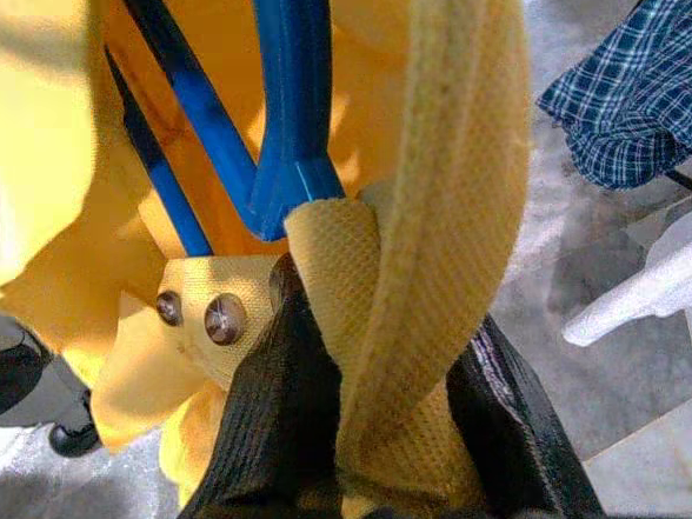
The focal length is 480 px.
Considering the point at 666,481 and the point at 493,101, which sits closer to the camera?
the point at 493,101

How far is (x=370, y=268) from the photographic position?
6.5cm

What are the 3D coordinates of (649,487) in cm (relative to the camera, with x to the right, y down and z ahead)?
(48.4, 36.5, 76.9)

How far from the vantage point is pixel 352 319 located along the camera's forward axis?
6.3 cm

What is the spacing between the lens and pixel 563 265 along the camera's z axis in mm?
890

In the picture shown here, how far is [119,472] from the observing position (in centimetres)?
70.3

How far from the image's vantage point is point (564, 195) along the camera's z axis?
0.948m

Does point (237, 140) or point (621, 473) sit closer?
point (237, 140)

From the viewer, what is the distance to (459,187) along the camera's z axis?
0.064 m

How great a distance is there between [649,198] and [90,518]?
3.714ft

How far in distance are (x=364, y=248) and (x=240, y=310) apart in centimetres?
4.1

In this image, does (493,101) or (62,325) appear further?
(62,325)

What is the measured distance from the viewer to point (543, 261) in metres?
0.890

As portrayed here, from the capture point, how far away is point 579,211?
937mm

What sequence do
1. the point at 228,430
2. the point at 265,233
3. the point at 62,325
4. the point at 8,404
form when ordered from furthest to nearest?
the point at 8,404 > the point at 62,325 > the point at 265,233 > the point at 228,430

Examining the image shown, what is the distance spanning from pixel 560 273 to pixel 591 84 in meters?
0.562

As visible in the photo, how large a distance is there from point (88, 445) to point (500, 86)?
797mm

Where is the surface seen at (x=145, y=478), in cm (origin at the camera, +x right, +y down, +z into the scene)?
(-30.0, 32.7, 70.2)

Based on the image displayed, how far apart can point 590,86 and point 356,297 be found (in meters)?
0.405

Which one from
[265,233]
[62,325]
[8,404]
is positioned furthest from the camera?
[8,404]

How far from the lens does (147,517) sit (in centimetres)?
68.3

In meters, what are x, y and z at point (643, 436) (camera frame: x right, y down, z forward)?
(0.494, 0.293, 0.798)

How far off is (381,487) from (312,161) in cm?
4.7
